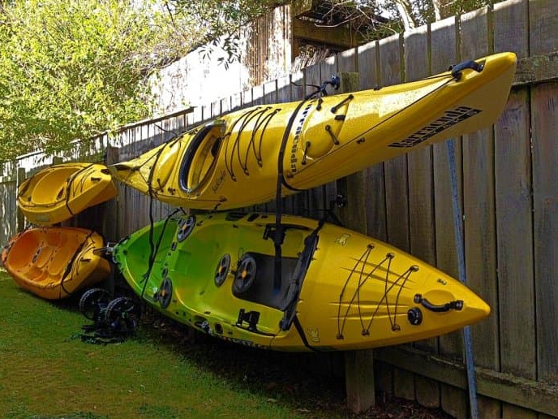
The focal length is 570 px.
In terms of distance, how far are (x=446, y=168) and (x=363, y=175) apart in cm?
50

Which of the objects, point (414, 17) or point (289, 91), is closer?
point (289, 91)

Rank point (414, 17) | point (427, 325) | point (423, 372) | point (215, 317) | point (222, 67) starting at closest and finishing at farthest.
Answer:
point (427, 325) < point (423, 372) < point (215, 317) < point (414, 17) < point (222, 67)

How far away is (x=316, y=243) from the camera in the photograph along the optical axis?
3.25 meters

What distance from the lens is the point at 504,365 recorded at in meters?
2.74

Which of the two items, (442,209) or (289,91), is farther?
(289,91)

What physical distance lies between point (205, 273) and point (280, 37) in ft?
19.9

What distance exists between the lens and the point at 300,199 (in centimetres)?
404

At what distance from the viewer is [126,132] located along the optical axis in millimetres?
6848

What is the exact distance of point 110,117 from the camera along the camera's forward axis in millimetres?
10966

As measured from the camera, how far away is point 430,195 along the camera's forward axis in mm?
3102

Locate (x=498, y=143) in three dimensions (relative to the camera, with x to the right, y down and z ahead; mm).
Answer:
(1054, -318, 2753)

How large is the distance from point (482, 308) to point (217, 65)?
905 centimetres

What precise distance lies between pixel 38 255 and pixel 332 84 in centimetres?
548

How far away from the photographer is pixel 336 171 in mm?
3022

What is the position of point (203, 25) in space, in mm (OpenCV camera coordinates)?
(-1437, -3519, 11017)

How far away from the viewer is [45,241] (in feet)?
24.6

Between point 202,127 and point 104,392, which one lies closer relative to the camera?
point 104,392

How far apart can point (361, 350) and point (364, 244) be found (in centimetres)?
65

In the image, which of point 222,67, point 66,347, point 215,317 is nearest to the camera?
point 215,317

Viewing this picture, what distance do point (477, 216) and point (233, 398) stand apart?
1.84 metres

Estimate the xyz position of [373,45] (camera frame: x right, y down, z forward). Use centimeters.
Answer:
(56, -98, 342)

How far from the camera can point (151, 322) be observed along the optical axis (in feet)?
18.4
